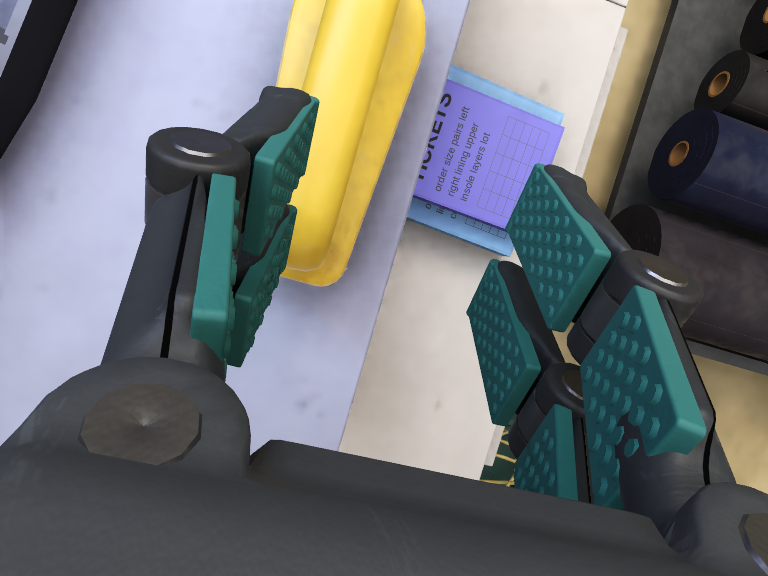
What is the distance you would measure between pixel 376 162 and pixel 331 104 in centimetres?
5.5

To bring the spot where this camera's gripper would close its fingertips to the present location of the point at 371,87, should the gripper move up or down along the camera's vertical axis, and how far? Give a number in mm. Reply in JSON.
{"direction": "up", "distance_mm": 65}

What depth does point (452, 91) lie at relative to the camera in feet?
1.337

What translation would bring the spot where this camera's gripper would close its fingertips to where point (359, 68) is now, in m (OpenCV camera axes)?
(-0.013, -0.070, 0.058)

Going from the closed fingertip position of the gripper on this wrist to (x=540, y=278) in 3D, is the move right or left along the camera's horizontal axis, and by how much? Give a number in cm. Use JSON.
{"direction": "right", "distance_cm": 3.1}

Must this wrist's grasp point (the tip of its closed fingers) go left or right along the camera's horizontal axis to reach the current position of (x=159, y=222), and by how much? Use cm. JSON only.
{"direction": "left", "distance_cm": 3.6}

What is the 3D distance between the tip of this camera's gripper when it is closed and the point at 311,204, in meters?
0.071

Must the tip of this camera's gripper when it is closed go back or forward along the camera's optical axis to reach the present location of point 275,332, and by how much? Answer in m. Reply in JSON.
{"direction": "forward", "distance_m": 0.147}

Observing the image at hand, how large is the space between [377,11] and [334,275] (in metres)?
0.112

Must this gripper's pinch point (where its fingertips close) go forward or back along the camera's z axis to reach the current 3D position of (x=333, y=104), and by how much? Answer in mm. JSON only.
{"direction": "forward", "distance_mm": 58}

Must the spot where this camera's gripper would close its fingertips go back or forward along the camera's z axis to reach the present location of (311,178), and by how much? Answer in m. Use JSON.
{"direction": "forward", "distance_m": 0.060}

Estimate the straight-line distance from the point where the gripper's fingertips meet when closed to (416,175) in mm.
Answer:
157

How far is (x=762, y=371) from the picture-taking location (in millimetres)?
1738

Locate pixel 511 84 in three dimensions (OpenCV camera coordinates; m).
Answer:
(0.113, -0.180, 0.451)

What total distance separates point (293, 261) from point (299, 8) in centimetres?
11.6

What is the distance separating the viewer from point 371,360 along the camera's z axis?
46.0 centimetres

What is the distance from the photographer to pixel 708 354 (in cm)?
170.5

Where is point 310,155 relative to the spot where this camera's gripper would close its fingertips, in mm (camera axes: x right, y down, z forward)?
(-31, -38, 59)

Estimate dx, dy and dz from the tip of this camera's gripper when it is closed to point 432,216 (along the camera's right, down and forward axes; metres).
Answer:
(0.037, -0.050, 0.303)

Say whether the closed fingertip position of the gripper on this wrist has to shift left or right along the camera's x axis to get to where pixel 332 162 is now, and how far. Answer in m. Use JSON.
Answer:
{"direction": "left", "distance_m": 0.024}
